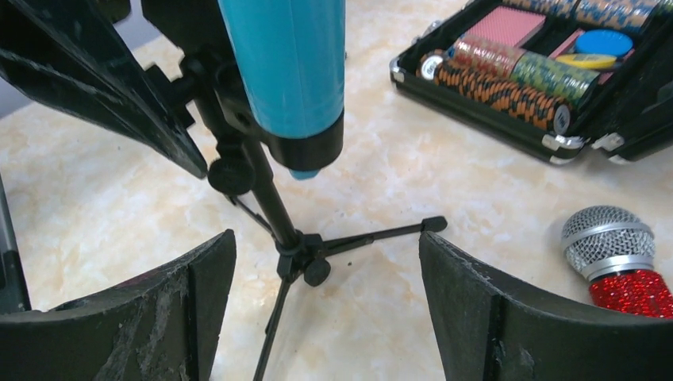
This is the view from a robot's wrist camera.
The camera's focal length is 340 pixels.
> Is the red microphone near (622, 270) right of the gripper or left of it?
Right.
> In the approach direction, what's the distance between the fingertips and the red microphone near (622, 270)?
1.6 centimeters.
